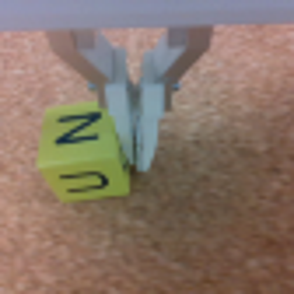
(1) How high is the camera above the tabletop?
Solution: 0.160 m
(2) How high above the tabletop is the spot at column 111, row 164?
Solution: 0.034 m
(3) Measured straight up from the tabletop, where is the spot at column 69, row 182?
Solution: 0.024 m
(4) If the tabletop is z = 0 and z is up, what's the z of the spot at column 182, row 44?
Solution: 0.039 m
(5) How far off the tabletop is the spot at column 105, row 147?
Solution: 0.040 m
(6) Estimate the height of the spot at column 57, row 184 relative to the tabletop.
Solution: 0.024 m
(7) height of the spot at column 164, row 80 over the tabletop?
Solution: 0.016 m
